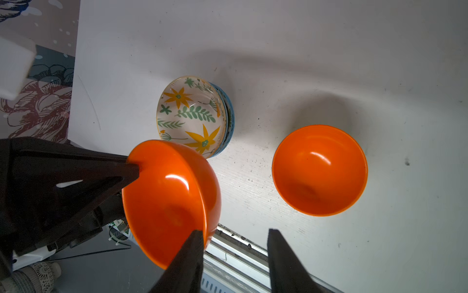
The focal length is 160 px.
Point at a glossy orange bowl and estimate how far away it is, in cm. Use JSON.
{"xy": [319, 169], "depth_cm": 25.5}
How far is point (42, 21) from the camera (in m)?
0.413
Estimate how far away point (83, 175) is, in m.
0.118
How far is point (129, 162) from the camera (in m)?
0.153
